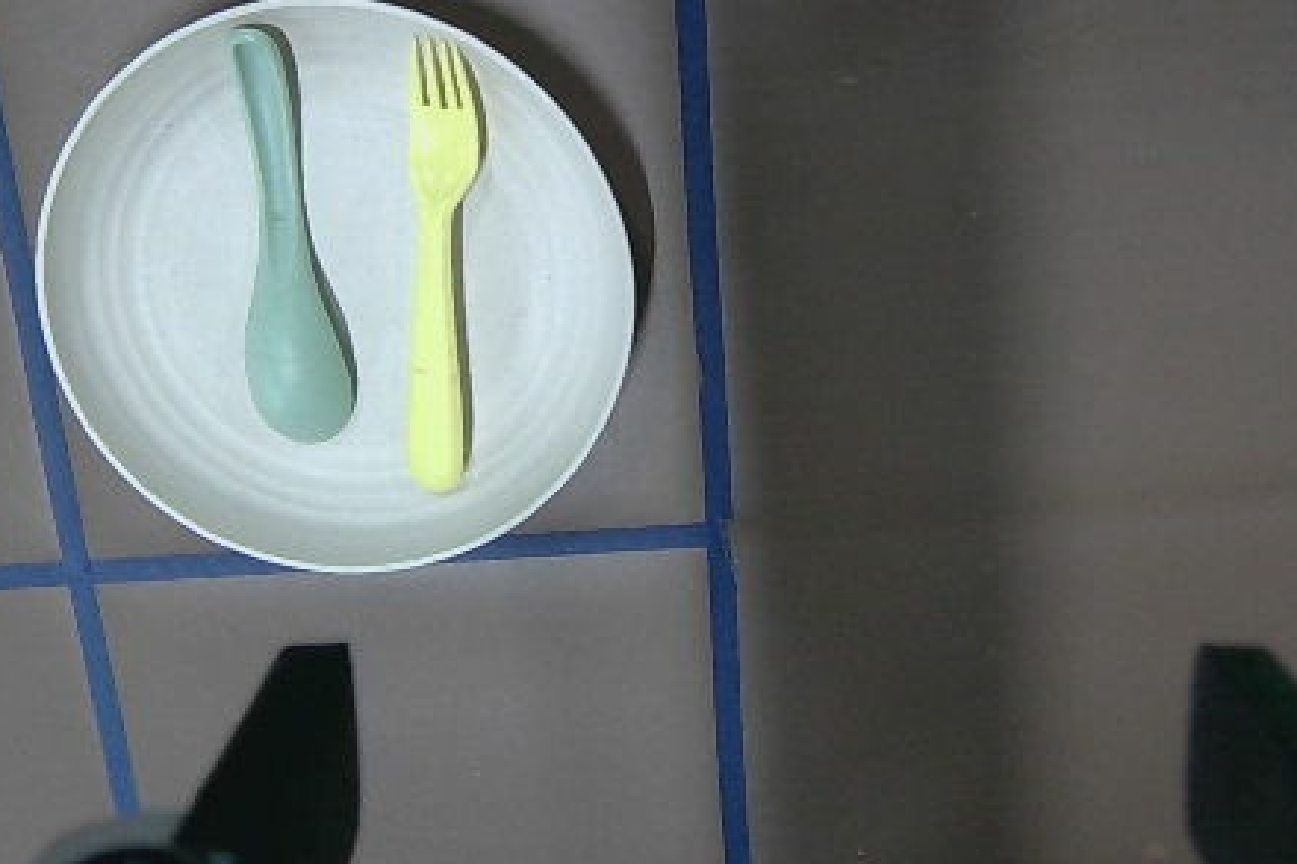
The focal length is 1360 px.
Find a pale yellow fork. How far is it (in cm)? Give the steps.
Position in the image: (440, 302)
Opposite edges: (446, 39), (446, 493)
Size in pixels = 493 - 39 = 454 px
Real size ≈ 16.2 cm
Depth = focal length · real size / size in pixels = 1360 · 16.2 / 454 = 48.5 cm
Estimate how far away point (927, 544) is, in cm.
50.4
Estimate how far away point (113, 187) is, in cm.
46.6
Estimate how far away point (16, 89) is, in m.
0.466
